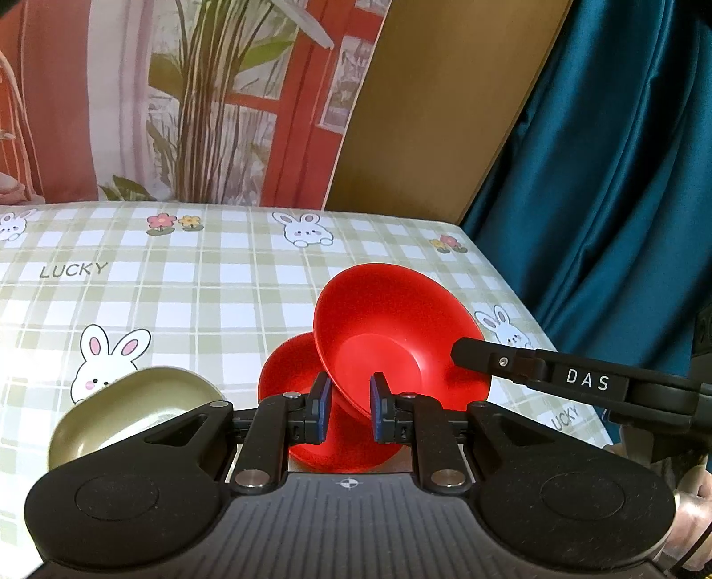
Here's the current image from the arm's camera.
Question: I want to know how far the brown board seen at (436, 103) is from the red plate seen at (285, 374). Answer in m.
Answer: 0.433 m.

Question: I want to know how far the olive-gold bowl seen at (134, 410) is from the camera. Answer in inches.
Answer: 7.2 in.

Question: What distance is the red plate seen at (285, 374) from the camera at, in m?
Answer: 0.233 m.

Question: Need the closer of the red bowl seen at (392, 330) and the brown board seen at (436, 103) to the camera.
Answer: The red bowl.

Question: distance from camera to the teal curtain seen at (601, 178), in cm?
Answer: 40.1 cm.

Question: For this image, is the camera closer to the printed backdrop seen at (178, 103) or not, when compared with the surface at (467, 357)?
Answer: No.

